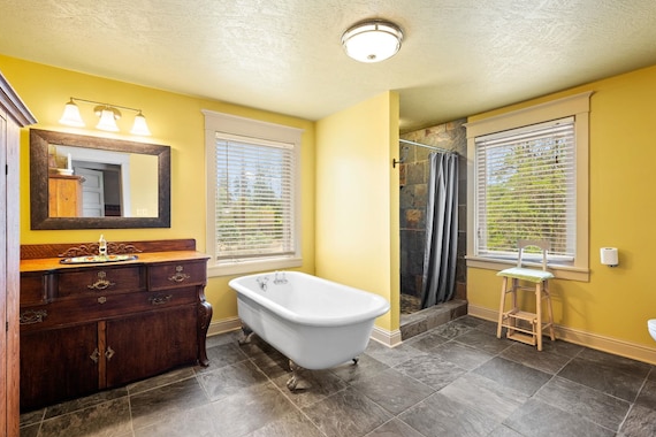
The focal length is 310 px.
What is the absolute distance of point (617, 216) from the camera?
2.59m

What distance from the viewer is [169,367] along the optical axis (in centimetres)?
246

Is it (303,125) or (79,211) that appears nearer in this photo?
(79,211)

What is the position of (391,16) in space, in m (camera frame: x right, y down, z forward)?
(0.39, -1.22, 1.85)

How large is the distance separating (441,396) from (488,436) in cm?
39

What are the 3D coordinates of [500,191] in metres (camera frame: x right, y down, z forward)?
(1.93, -0.30, 3.38)

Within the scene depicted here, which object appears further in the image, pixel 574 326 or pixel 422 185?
pixel 422 185

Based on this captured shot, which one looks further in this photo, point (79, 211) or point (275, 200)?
point (275, 200)

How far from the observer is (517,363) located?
249cm

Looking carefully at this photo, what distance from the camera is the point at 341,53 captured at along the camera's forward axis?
2249mm

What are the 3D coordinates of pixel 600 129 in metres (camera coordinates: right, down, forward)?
(2.43, -0.80, 2.67)

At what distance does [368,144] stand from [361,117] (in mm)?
315

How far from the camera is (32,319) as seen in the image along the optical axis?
2001mm

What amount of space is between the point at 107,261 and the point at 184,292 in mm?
585

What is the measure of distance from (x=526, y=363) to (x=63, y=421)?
3290 mm

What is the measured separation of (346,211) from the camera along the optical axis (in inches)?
135

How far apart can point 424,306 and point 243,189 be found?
2477mm

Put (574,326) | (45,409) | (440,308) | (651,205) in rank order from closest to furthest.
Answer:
1. (45,409)
2. (651,205)
3. (574,326)
4. (440,308)

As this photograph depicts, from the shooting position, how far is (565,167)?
2.90 metres

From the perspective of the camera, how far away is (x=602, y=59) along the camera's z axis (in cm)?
230

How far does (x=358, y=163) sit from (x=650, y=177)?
2.45 meters

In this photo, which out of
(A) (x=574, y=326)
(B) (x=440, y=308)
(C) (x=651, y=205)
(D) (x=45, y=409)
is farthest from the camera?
(B) (x=440, y=308)

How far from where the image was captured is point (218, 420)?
191cm
